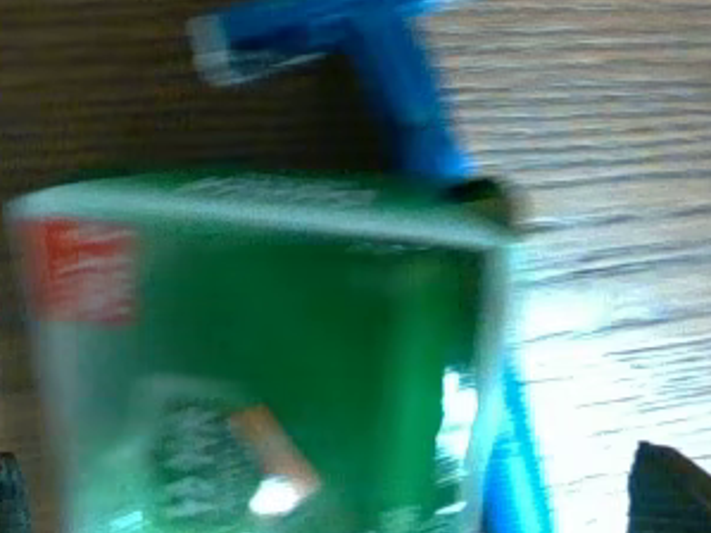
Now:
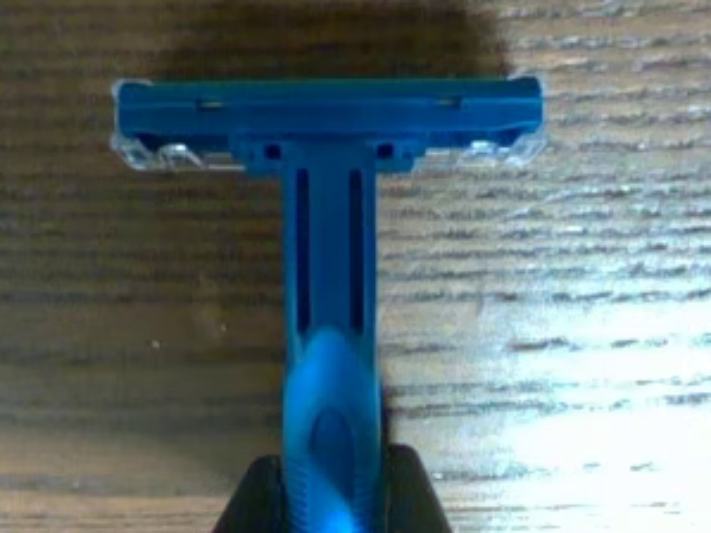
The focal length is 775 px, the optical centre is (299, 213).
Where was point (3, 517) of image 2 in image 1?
hidden
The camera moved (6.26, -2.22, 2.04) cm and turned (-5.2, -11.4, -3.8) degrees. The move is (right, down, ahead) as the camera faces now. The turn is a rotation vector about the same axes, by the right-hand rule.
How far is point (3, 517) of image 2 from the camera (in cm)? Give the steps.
In image 1: hidden, so can't triangulate
Depth ~ 10.6 cm
